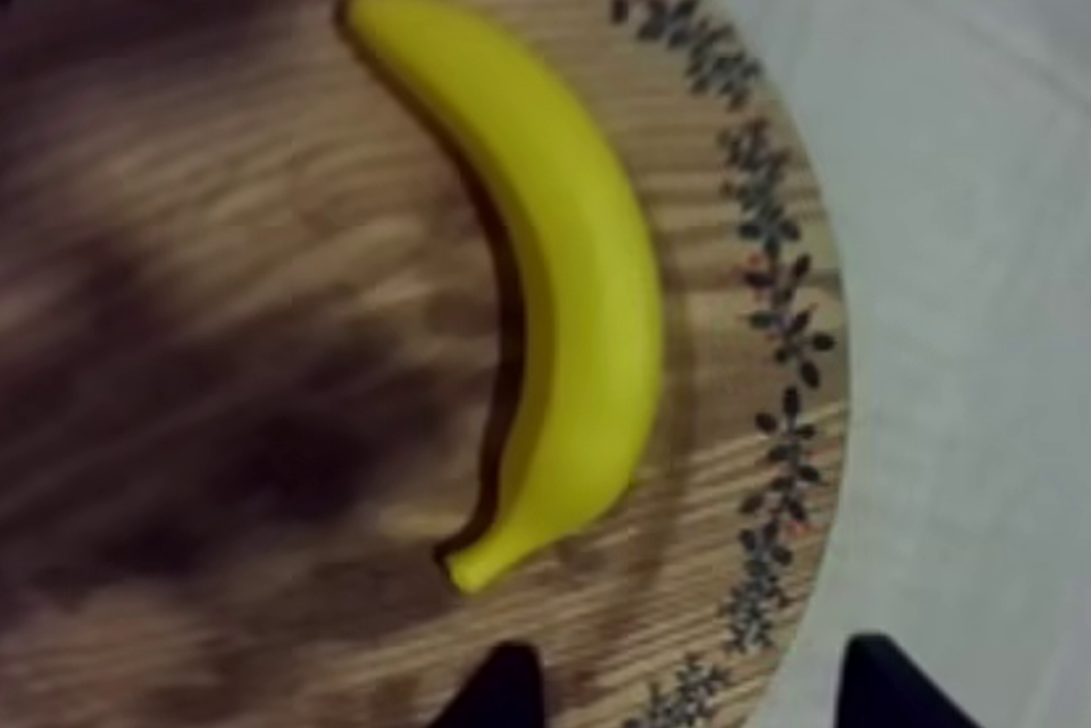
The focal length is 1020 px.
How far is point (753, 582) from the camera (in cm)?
30.5
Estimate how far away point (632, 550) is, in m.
0.291
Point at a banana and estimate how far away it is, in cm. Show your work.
Position in the image: (482, 82)
Opposite edges: (476, 13), (573, 529)
Size in pixels = sqrt((573 - 476)^2 + (529 - 13)^2) = 525 px
Actual size ≈ 13.7 cm
Distance = focal length * actual size / size in pixels = 1020 * 13.7 / 525 = 26.6 cm
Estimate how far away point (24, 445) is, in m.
0.218
